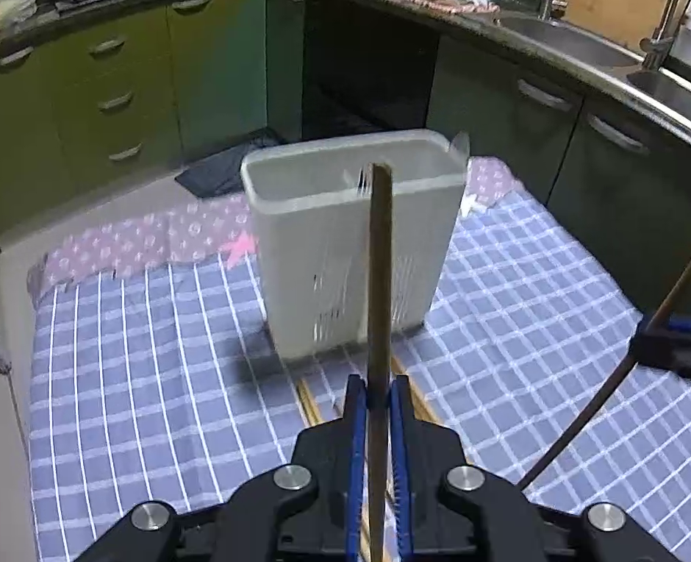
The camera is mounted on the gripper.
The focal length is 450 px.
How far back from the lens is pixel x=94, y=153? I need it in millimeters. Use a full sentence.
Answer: The range from the camera to pixel x=94, y=153 is 1486 mm.
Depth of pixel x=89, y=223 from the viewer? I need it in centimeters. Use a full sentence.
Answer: The range from the camera to pixel x=89, y=223 is 158.0 cm.
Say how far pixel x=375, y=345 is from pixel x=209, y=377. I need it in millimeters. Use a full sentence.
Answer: The distance of pixel x=375, y=345 from pixel x=209, y=377 is about 267 mm.
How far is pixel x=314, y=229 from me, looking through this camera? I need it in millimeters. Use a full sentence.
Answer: From the lens, pixel x=314, y=229 is about 269 mm away.
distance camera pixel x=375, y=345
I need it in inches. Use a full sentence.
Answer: From the viewpoint of this photo, pixel x=375, y=345 is 4.6 in away.
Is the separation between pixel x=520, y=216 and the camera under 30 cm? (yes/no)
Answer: no
